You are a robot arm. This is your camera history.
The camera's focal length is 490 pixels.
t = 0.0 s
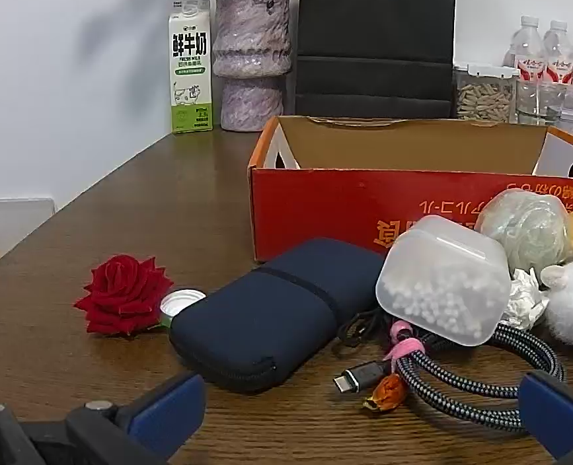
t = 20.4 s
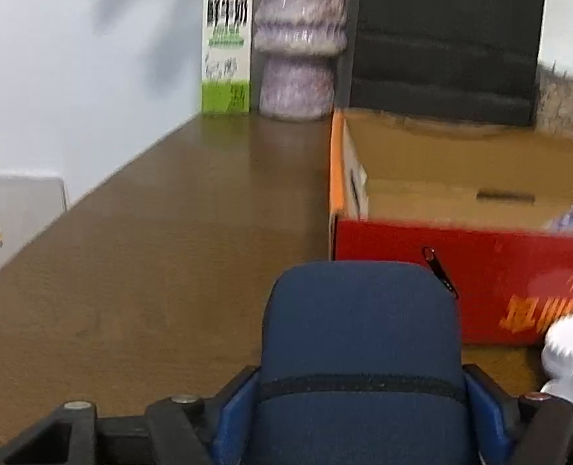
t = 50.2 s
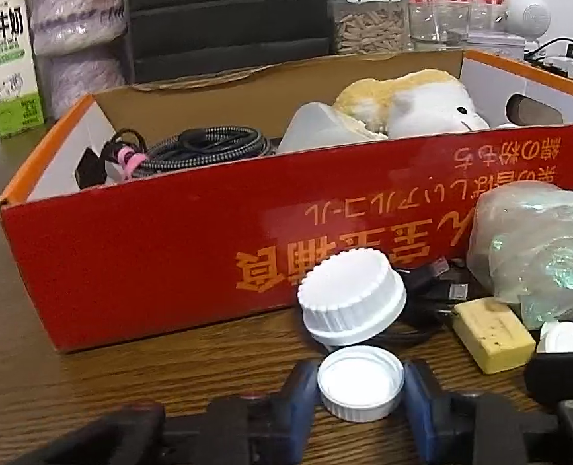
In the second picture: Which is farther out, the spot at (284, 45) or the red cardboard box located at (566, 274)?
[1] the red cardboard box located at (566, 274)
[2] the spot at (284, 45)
2
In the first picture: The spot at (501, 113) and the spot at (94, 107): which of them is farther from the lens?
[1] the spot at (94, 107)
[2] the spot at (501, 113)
1
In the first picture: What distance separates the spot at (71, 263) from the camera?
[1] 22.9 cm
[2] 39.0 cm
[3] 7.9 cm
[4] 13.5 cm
2
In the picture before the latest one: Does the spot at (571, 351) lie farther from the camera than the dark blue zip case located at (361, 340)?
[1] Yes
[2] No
1
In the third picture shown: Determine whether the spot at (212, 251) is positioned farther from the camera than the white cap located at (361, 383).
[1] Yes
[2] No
1
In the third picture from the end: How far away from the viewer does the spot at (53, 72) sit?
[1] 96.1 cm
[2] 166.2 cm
1
